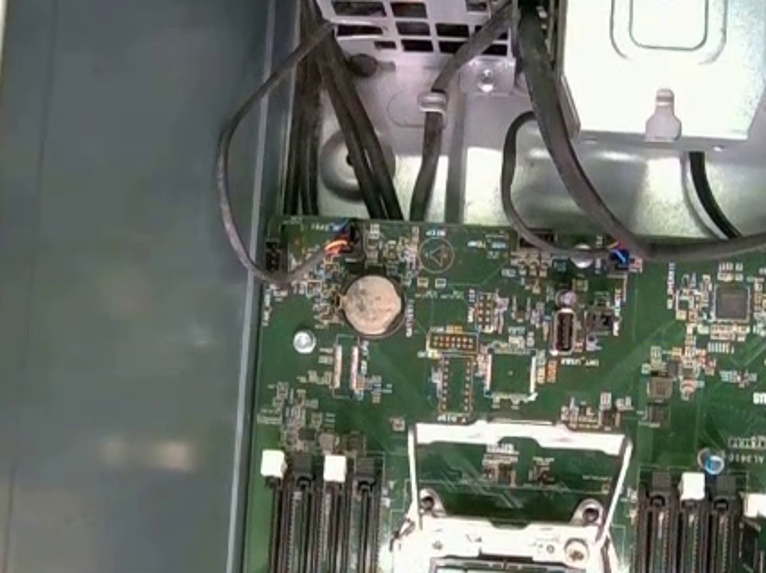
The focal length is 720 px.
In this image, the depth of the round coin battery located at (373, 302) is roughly 24 centimeters.
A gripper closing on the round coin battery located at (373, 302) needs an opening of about 2 centimeters.
